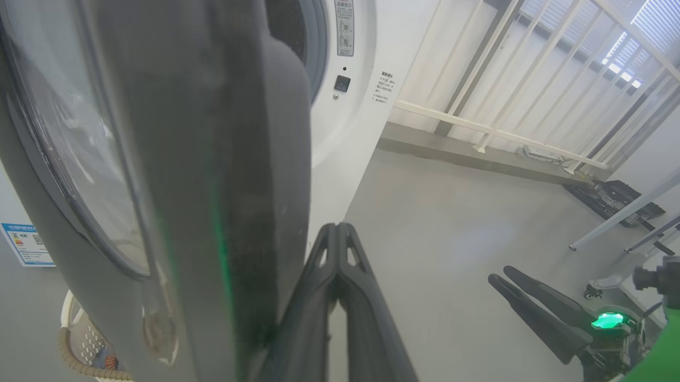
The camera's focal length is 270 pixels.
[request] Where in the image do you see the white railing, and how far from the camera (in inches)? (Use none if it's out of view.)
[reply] (489,133), 63.4 inches
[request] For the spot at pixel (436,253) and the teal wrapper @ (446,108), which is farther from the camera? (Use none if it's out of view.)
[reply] none
